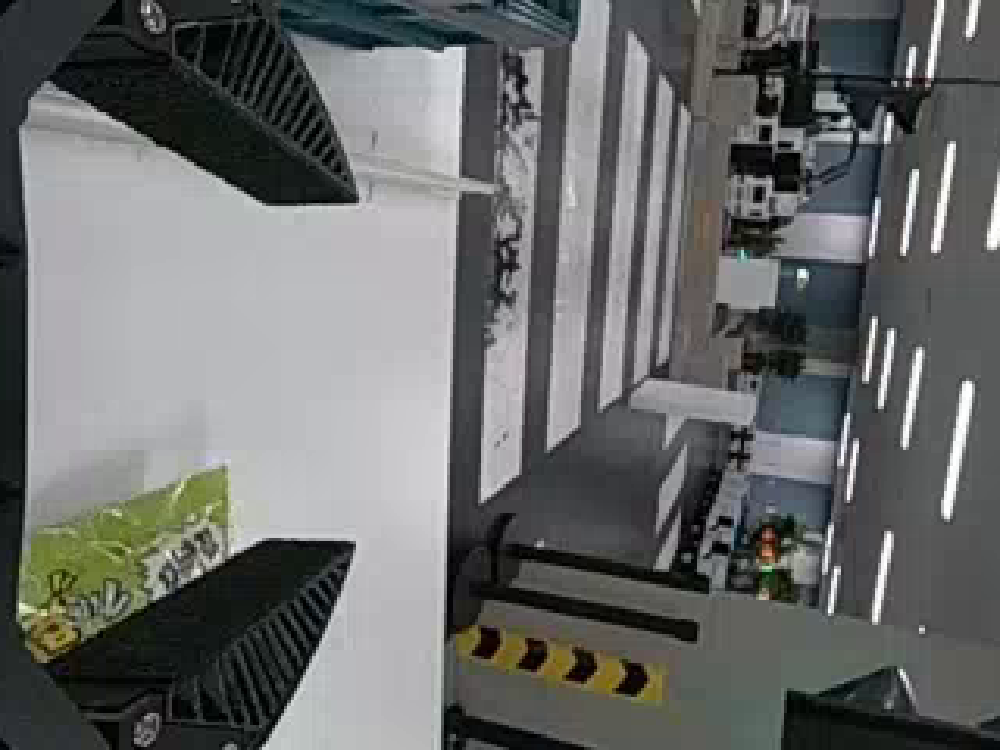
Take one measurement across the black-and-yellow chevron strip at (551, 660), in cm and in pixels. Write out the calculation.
True size ~ 78.6 cm
Edges: (457, 638), (664, 688)
Apparent size = sqrt((664 - 457)**2 + (688 - 638)**2) = 213 px
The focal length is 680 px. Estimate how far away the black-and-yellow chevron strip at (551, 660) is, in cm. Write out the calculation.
Distance = focal length * true size / apparent size = 680 * 78.6 / 213 = 250.9 cm
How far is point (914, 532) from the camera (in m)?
7.11
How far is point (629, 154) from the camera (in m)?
4.14
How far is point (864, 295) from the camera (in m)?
13.64
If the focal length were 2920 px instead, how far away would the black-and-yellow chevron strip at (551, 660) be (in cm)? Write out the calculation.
Distance = focal length * true size / apparent size = 2920 * 78.6 / 213 = 1077.5 cm
